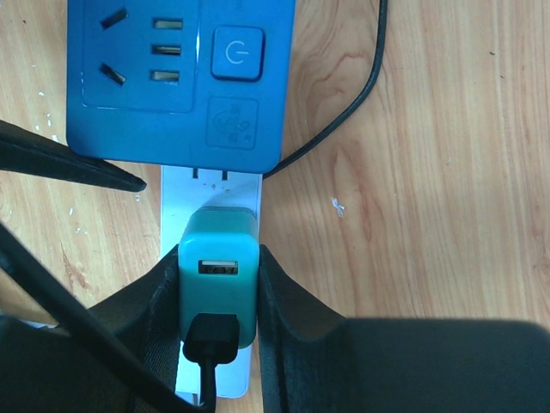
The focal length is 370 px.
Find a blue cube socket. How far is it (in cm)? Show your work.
Position in the image: (180, 64)
Edge pixels: (67, 86), (286, 86)
Apparent size = 286 − 67 = 219 px
True size ≈ 5.6 cm
Depth = focal length × true size ÷ apparent size = 370 × 5.6 ÷ 219 = 9.5 cm
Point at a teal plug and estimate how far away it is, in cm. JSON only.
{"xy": [217, 244], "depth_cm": 11.5}
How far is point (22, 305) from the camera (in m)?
0.22
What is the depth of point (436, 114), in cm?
16.9
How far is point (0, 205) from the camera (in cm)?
21.0
